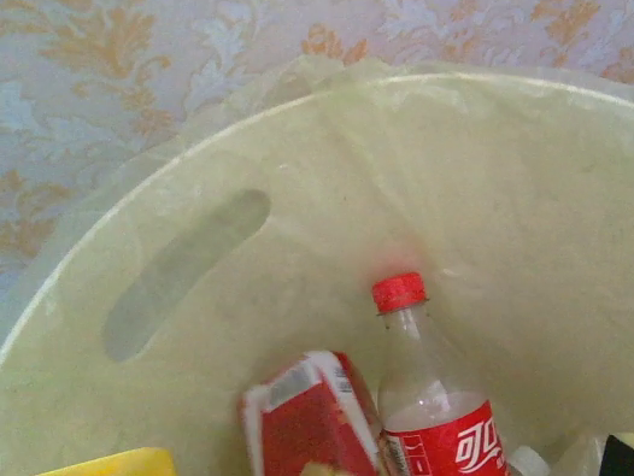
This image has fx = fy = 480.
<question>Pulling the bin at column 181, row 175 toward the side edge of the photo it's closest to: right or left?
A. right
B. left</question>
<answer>B.</answer>
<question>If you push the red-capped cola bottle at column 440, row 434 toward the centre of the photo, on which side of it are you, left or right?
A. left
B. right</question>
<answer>B.</answer>
